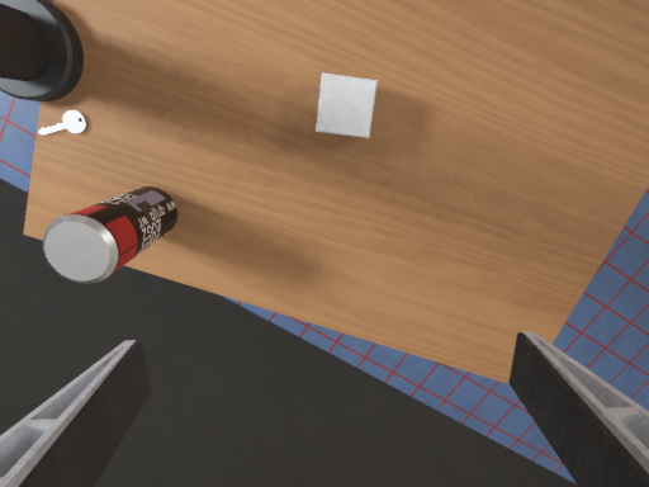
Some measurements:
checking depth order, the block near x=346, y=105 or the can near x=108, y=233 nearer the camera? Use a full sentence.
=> Comparing the block near x=346, y=105 and the can near x=108, y=233, the smaller distance from the camera belongs to the can.
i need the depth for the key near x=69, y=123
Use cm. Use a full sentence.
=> The camera sees the key near x=69, y=123 at a depth of 36.8 cm.
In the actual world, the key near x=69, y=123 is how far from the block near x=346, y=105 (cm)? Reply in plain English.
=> Straight-line distance, the key near x=69, y=123 to the block near x=346, y=105: 27.1 cm.
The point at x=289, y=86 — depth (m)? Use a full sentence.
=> Looking through the camera, the point at x=289, y=86 is about 0.365 m away.
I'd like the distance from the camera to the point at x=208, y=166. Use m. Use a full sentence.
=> From where the picture was taken, the point at x=208, y=166 is about 0.387 m away.
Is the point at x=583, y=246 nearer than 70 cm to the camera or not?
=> Yes.
